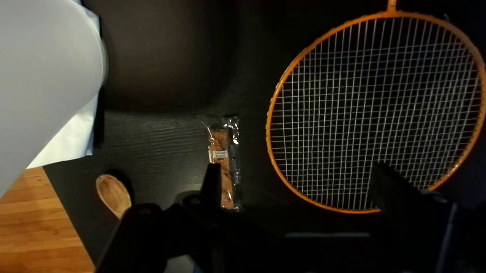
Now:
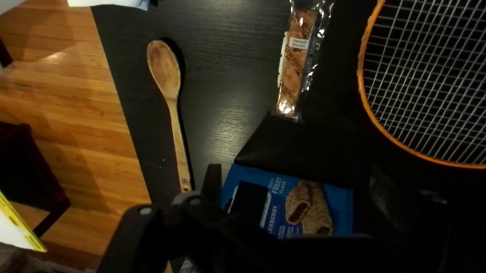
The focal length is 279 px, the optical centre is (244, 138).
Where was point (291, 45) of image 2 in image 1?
[214, 156]
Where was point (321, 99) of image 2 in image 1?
[252, 187]
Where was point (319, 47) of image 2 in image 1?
[237, 151]
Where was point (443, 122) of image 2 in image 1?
[347, 182]
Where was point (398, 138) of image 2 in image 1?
[321, 202]
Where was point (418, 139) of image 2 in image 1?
[336, 198]
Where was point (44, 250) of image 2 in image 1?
out of view
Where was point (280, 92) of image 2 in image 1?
hidden
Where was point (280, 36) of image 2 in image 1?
[206, 150]
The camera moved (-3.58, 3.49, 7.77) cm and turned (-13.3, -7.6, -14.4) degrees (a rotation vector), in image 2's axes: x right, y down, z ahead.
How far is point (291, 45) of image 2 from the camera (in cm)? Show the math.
In image 1: (214, 156)
Lens distortion: small
Corrected for the turn = (214, 156) rotated by (13.3, 7.6, 14.4) degrees = (255, 88)
Parallax in y = 88 − 45 = 43 px
Pixels from centre = 88 − 138 = -50 px
Depth = (focal length × move down − pixels from centre × move ahead) ÷ parallax = (279 × 3.49 − (-50) × 7.77) ÷ 43 = (973.71 − (-388.5)) ÷ 43 = 1362.21 ÷ 43 = 31.7 cm
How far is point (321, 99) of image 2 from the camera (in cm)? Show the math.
In image 1: (252, 187)
Lens distortion: small
Corrected for the turn = (252, 187) rotated by (13.3, 7.6, 14.4) degrees = (284, 128)
Parallax in x = 284 − 321 = -37 px
Pixels from centre = 284 − 244 = 40 px
Depth = (focal length × move right − pixels from centre × move ahead) ÷ parallax = (279 × (-3.58) − 40 × 7.77) ÷ (-37) = (-998.82 − 310.8) ÷ (-37) = -1309.62 ÷ (-37) = 35.4 cm
